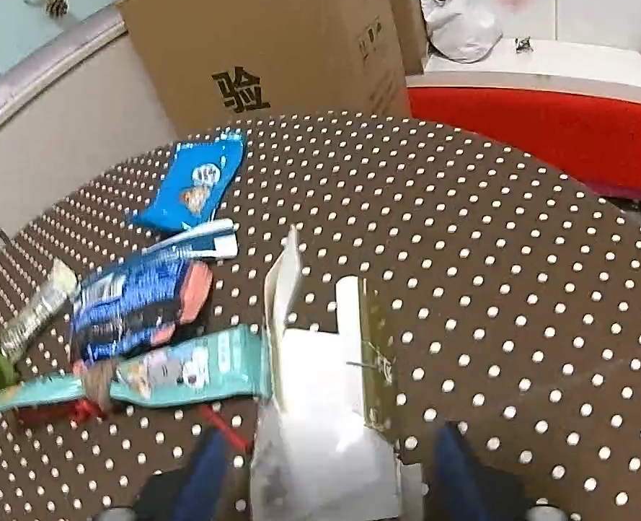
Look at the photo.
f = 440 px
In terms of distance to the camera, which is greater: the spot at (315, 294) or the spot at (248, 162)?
spot at (248, 162)

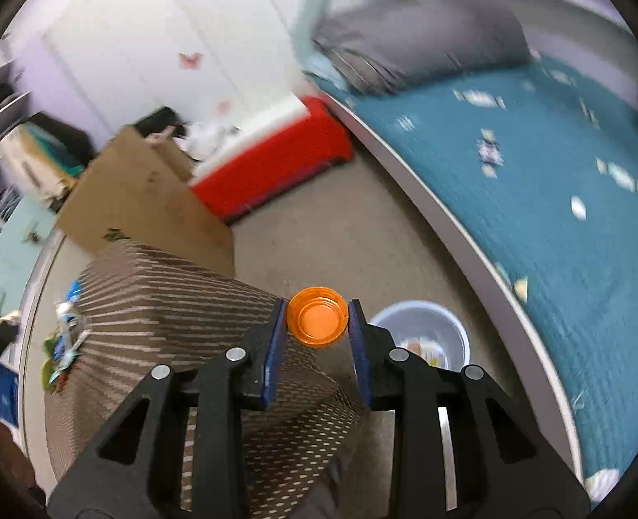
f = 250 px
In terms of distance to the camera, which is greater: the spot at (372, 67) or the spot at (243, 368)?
spot at (372, 67)

